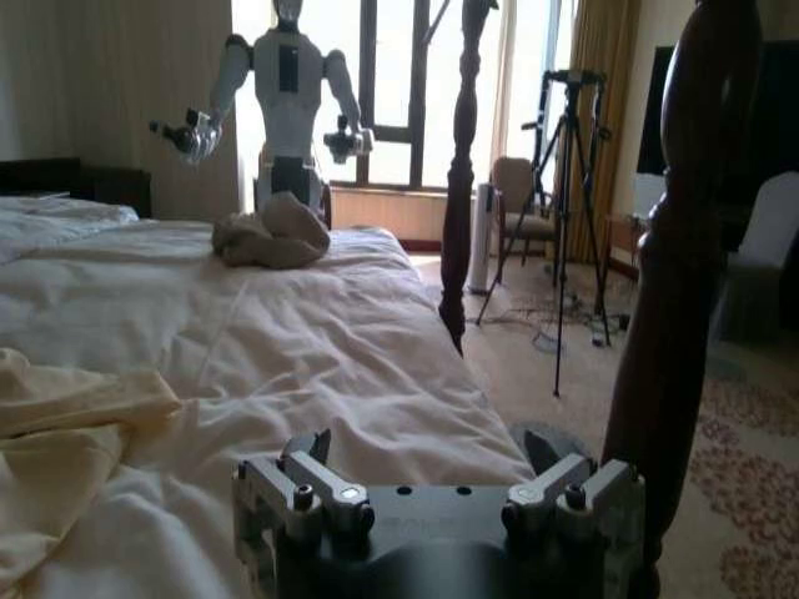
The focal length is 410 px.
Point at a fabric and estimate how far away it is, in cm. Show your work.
Pixel: (279, 243)
Edge pixels: (224, 260), (316, 217)
Size in pixels = √((316 − 224)² + (260 − 217)²) = 102 px
Real size ≈ 28.8 cm
Depth = focal length × real size ÷ size in pixels = 410 × 28.8 ÷ 102 = 115.8 cm
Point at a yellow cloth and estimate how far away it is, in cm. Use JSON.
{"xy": [68, 418], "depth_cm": 43.7}
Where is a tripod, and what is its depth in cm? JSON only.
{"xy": [576, 80], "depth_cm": 226.0}
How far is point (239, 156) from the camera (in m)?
3.27
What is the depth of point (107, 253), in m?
1.09
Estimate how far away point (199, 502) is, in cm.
39.3
